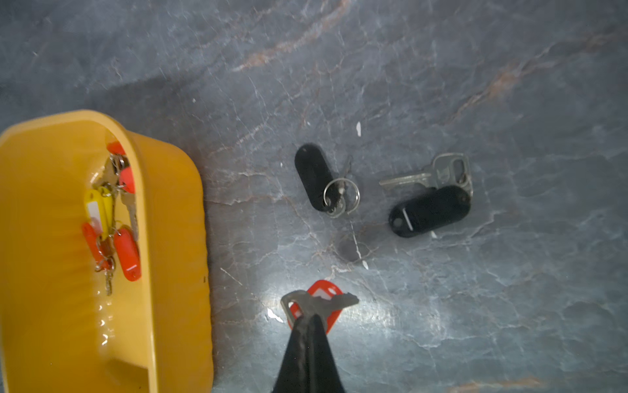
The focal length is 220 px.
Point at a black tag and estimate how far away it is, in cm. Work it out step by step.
Location: (310, 164)
Edge pixels: (303, 145), (330, 209)
Span in pixels = sqrt((330 - 303)^2 + (209 - 145)^2) = 69 px
True span ≈ 4.9 cm
Depth = focal length * true span / span in pixels = 220 * 4.9 / 69 = 15.6 cm
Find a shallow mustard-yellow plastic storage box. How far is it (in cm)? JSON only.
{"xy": [83, 341], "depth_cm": 21.6}
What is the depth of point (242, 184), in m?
0.18
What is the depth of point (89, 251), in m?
0.23
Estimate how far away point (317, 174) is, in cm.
16.1
